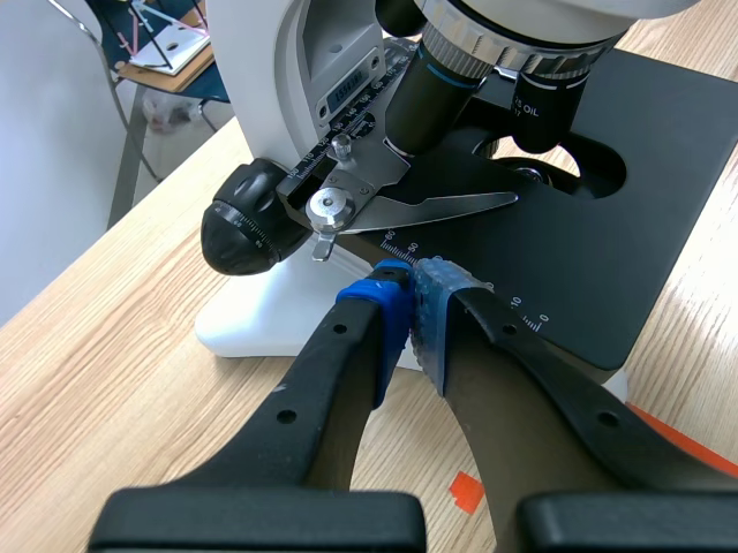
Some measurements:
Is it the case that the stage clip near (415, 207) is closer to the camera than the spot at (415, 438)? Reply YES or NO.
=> YES.
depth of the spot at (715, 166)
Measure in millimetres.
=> About 159 millimetres.
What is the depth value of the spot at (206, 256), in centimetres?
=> About 24.1 centimetres.
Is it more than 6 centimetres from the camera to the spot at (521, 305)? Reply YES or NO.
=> YES.
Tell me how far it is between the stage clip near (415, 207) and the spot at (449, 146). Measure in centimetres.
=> About 3.3 centimetres.
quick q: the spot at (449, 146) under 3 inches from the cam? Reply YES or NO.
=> NO.
